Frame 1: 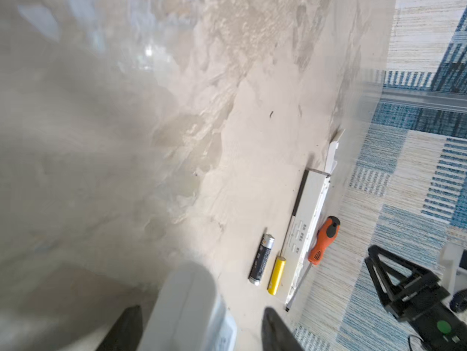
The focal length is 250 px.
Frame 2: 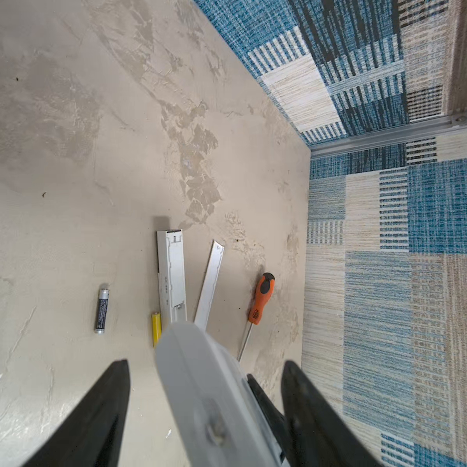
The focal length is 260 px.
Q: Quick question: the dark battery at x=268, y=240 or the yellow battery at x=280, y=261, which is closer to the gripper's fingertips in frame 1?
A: the dark battery
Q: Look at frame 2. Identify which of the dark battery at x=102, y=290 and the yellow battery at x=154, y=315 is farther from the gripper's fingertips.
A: the yellow battery
